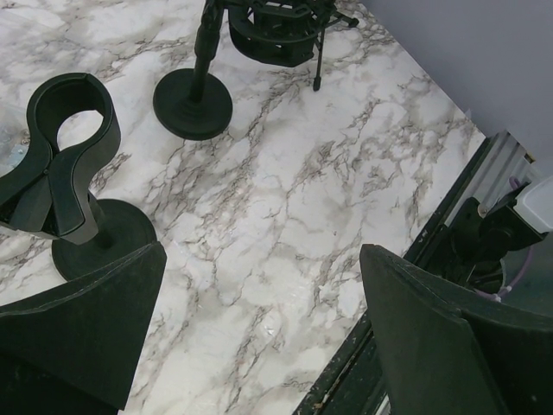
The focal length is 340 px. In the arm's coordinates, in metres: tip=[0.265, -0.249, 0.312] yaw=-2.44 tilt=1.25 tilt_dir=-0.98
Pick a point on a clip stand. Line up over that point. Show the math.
Clip stand: at (47, 201)
Where the gripper would land: (195, 306)
Offset right in the image ~ -0.105 m
Offset up in the image ~ 0.034 m
Image right, in the arm's axes = (cos(yaw), sin(yaw)) = (cos(-2.44), sin(-2.44)) = (-0.764, -0.645)
Image up, in the arm's axes = (-sin(yaw), cos(yaw)) = (0.645, -0.764)
Move = offset right * image right + offset up * image up = -0.105 * (-0.764, -0.645) + 0.034 * (0.645, -0.764) = (0.102, 0.042) m
Target = tip + move = (0.265, -0.249) + (0.102, 0.042) = (0.367, -0.207) m
Distance to move = sqrt(0.102**2 + 0.042**2) = 0.110 m
Lined up before the move (within 0.02 m)? 0.110 >= 0.02, so no
